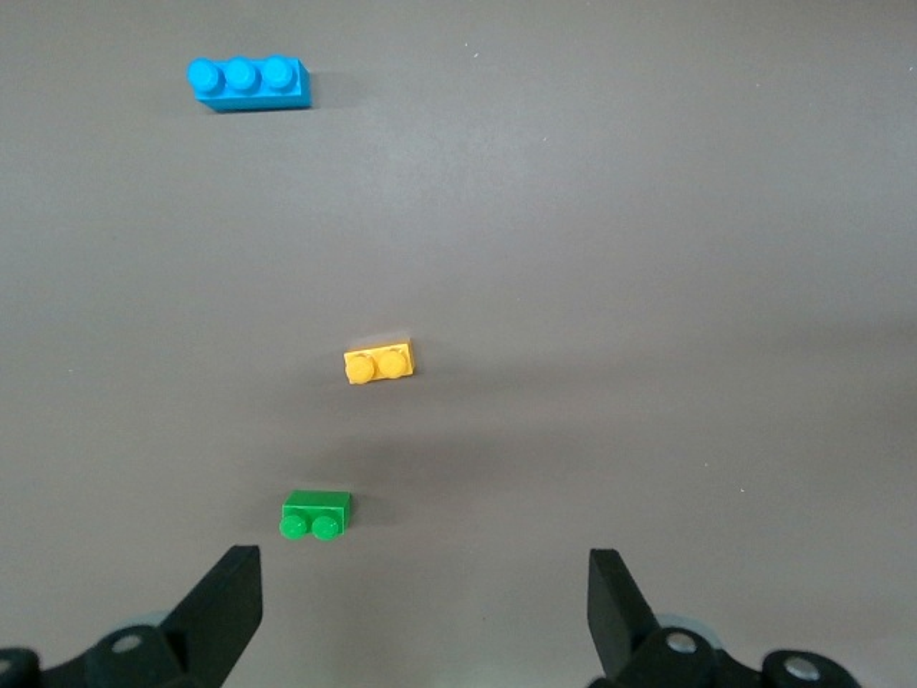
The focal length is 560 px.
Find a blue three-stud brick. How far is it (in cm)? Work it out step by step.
Location: (272, 82)
Endpoints: (191, 85), (308, 81)
Size in pixels = sqrt((308 - 191)^2 + (85 - 81)^2) = 117 px
Actual size: about 9.9 cm
Depth = focal length * actual size / size in pixels = 560 * 9.9 / 117 = 47.4 cm
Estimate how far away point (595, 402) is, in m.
0.59
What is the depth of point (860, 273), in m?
0.57
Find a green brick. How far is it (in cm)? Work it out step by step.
Location: (320, 515)
Endpoints: (281, 515), (348, 515)
Size in pixels = 348 - 281 = 67 px
Actual size: about 6.6 cm
Depth = focal length * actual size / size in pixels = 560 * 6.6 / 67 = 55.2 cm
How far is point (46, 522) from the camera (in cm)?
59.1
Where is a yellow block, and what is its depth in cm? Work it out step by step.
Location: (390, 361)
Endpoints: (345, 370), (411, 357)
Size in pixels = sqrt((411 - 345)^2 + (370 - 357)^2) = 67 px
Actual size: about 6.4 cm
Depth = focal length * actual size / size in pixels = 560 * 6.4 / 67 = 53.5 cm
